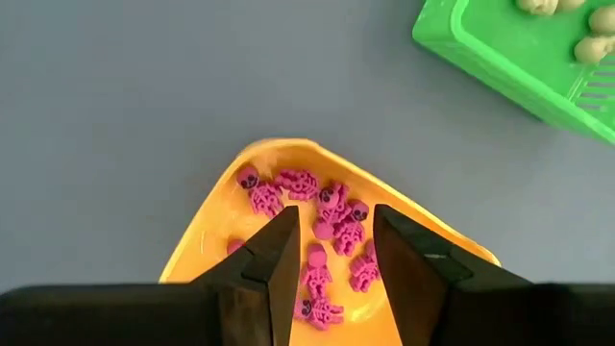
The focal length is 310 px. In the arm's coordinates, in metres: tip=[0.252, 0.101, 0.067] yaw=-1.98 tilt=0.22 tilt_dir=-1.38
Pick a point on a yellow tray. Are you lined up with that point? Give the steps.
Yellow tray: pixel (225, 220)
Spot straight below the gripper: (303, 182)
Offset right in the picture ≈ -0.042 m
Offset up in the picture ≈ -0.021 m
Picture right, in the arm's axes = (cos(yaw), sin(yaw)) = (cos(-1.98), sin(-1.98)) = (-0.398, -0.917)
Picture up, in the arm's axes = (-sin(yaw), cos(yaw)) = (0.917, -0.398)
Move = offset right * picture right + offset up * picture up = -0.042 * (-0.398, -0.917) + (-0.021) * (0.917, -0.398) = (-0.003, 0.047) m
Target = tip + move = (0.252, 0.101) + (-0.003, 0.047) = (0.249, 0.148) m
Distance to move = sqrt((-0.003)^2 + 0.047^2) = 0.047 m
Lined up (within 0.02 m)? 0.047 >= 0.02, so no
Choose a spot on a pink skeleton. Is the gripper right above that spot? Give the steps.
Pink skeleton: pixel (298, 181)
Spot straight below the gripper: (303, 182)
Offset right in the picture ≈ -0.003 m
Offset up in the picture ≈ 0.001 m
Picture right, in the arm's axes = (cos(yaw), sin(yaw)) = (cos(-1.98), sin(-1.98)) = (-0.398, -0.917)
Picture up, in the arm's axes = (-sin(yaw), cos(yaw)) = (0.917, -0.398)
Move = offset right * picture right + offset up * picture up = -0.003 * (-0.398, -0.917) + 0.001 * (0.917, -0.398) = (0.002, 0.002) m
Target = tip + move = (0.252, 0.101) + (0.002, 0.002) = (0.254, 0.103) m
Distance to move = sqrt(0.002^2 + 0.002^2) = 0.003 m
Lined up (within 0.02 m)? 0.003 < 0.02, so yes
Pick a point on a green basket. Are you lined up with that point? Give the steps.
Green basket: pixel (511, 46)
Spot straight below the gripper: (303, 182)
Offset right in the picture ≈ 0.128 m
Offset up in the picture ≈ 0.074 m
Picture right, in the arm's axes = (cos(yaw), sin(yaw)) = (cos(-1.98), sin(-1.98)) = (-0.398, -0.917)
Picture up, in the arm's axes = (-sin(yaw), cos(yaw)) = (0.917, -0.398)
Move = offset right * picture right + offset up * picture up = 0.128 * (-0.398, -0.917) + 0.074 * (0.917, -0.398) = (0.017, -0.147) m
Target = tip + move = (0.252, 0.101) + (0.017, -0.147) = (0.269, -0.046) m
Distance to move = sqrt(0.017^2 + (-0.147)^2) = 0.148 m
Lined up (within 0.02 m)? 0.148 >= 0.02, so no
